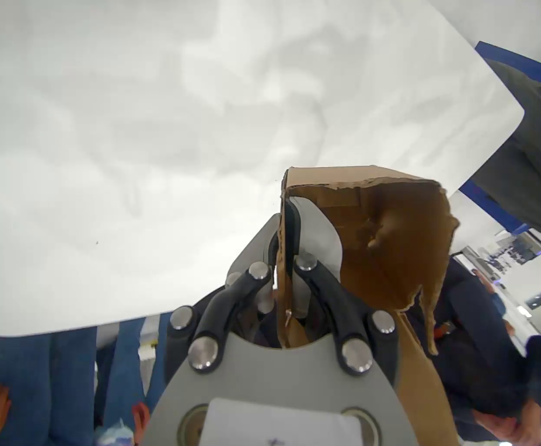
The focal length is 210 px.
1. What depth does the camera see the carton at (384, 236) at in mm?
approximately 166 mm
2. The surface at (448, 126): less than 160 mm from camera?
no
3. Which is nearer to the camera, would you say: the surface at (317, 257) or the surface at (248, 134)?
the surface at (317, 257)
4. What is the distance between the camera and the surface at (78, 25) in mm?
approximately 111 mm
